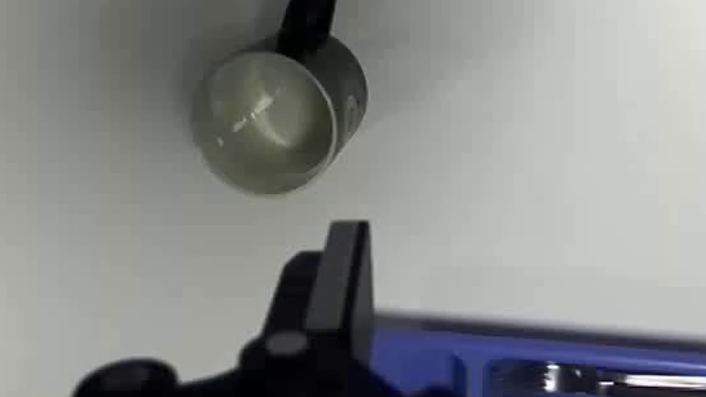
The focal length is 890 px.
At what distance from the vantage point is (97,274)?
69.8 cm

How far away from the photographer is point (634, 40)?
540mm

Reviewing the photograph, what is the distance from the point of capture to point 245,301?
67.5cm

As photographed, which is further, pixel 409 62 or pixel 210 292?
pixel 210 292

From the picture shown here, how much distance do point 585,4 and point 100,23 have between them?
0.33 meters

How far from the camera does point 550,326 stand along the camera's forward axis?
2.041ft

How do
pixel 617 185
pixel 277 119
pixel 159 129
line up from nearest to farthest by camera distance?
pixel 277 119 → pixel 617 185 → pixel 159 129

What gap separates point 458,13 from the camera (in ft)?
1.84

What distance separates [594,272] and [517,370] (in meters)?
0.09

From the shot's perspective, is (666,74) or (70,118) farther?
(70,118)

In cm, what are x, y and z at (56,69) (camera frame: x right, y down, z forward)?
(-20.8, -9.2, 64.5)

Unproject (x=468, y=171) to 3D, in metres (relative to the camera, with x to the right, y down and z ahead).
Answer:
(0.079, -0.019, 0.597)

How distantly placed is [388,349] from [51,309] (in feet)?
0.92

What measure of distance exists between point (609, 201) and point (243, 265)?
269 mm

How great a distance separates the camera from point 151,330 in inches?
27.68

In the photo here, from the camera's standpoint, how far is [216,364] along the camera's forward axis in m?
0.70

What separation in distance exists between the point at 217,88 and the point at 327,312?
410mm

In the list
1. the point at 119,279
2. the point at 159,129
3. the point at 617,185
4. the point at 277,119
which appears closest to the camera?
the point at 277,119

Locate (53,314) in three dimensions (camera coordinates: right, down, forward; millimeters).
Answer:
(-230, 89, 720)

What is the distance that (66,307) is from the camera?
2.345ft

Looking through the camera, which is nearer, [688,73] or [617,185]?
[688,73]

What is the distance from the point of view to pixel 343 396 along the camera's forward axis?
4.17 inches

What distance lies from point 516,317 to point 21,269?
0.38 meters
